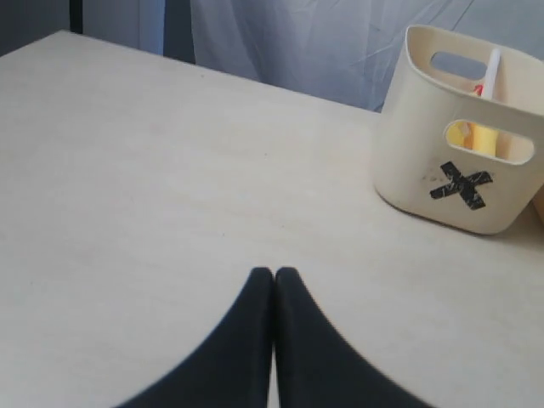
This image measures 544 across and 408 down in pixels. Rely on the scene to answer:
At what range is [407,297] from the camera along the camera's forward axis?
1.174 feet

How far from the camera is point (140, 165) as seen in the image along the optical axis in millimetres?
431

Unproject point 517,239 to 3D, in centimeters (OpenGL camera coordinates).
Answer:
(26.7, -5.8, -45.9)

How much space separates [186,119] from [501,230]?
382 mm

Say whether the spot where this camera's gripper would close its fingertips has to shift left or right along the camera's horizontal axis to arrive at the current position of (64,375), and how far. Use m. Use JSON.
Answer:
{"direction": "left", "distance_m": 0.125}

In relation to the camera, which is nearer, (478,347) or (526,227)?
(478,347)

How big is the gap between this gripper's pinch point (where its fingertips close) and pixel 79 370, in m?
0.20

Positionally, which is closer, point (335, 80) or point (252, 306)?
point (252, 306)

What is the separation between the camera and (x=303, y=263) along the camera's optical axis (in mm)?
366

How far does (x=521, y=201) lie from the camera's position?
42.1 centimetres

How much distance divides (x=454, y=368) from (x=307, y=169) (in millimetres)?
252

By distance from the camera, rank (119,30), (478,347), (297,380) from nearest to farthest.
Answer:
(297,380), (478,347), (119,30)

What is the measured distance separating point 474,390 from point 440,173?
196mm

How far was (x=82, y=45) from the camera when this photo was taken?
2.114ft

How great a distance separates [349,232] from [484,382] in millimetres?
162

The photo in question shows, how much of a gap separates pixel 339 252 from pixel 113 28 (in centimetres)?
91.2

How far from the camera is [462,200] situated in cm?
42.6

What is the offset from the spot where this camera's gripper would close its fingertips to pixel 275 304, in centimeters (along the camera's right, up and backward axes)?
(-0.1, 0.5, 2.4)

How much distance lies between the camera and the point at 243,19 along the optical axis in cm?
86.7

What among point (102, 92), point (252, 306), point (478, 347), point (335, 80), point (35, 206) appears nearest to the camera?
point (252, 306)

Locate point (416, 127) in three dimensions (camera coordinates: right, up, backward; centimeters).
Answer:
(14.0, 5.7, -40.3)

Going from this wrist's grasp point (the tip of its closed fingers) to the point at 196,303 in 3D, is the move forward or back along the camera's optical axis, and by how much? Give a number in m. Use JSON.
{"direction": "forward", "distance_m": 0.191}

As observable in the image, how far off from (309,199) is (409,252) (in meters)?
0.11

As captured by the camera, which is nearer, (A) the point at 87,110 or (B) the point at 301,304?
(B) the point at 301,304

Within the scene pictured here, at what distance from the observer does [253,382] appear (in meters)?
0.07

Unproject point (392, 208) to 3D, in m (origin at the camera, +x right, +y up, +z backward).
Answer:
(0.133, -0.025, -0.459)

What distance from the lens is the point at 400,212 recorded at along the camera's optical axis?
456mm
